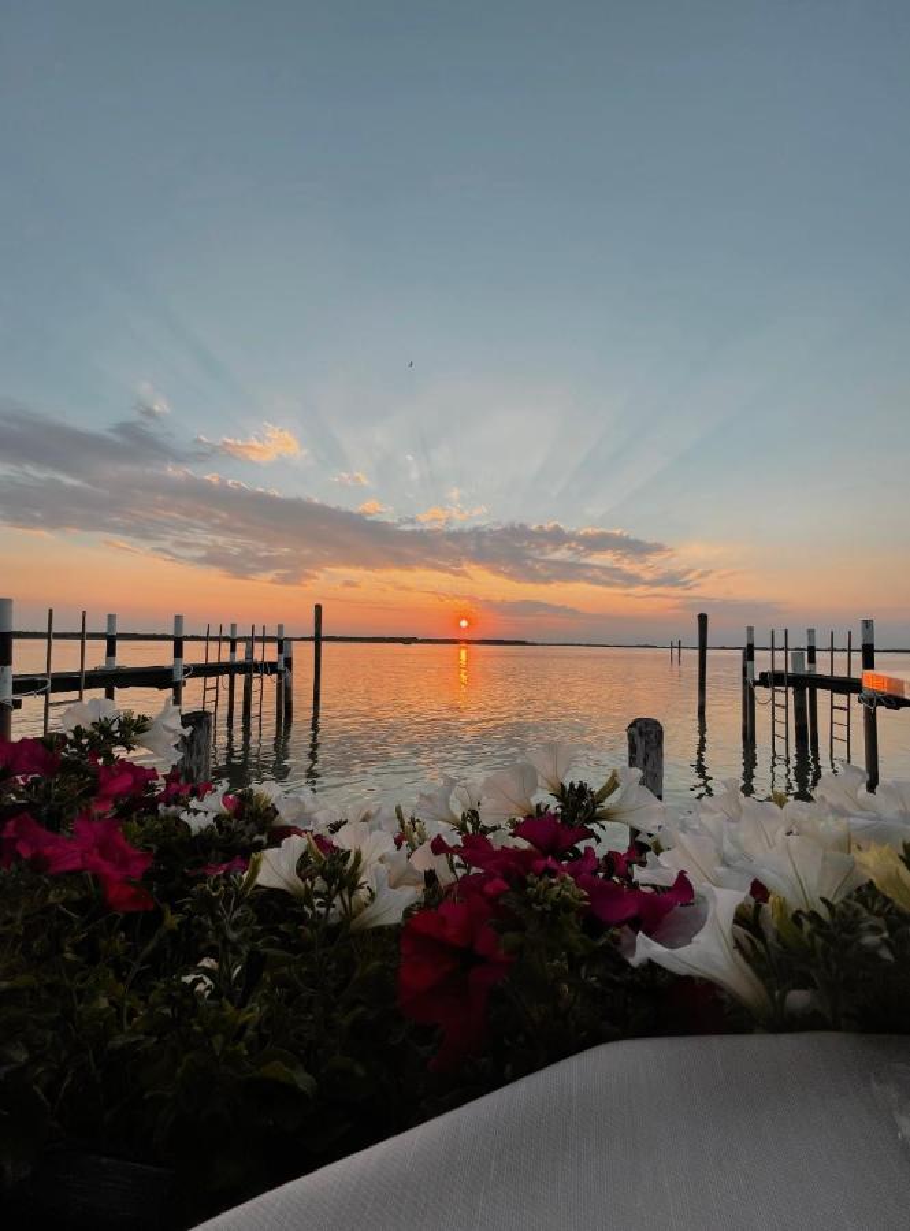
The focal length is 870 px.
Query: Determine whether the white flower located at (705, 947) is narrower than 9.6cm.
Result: yes
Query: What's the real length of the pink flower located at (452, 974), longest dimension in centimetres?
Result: 9.2cm
